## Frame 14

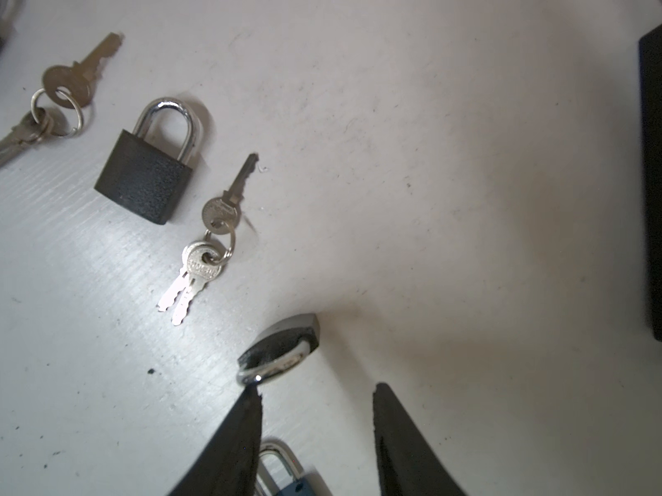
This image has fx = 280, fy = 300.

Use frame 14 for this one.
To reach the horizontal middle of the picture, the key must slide right.
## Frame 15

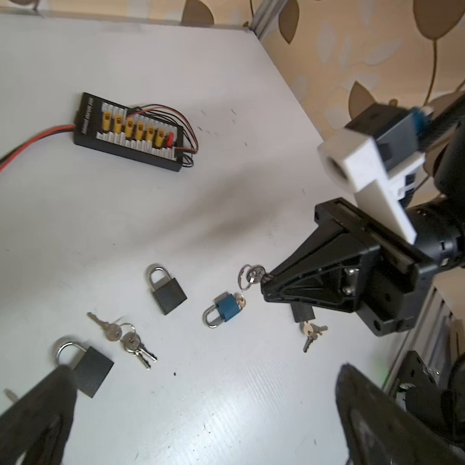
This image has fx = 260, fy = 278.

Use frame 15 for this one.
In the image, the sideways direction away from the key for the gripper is right.
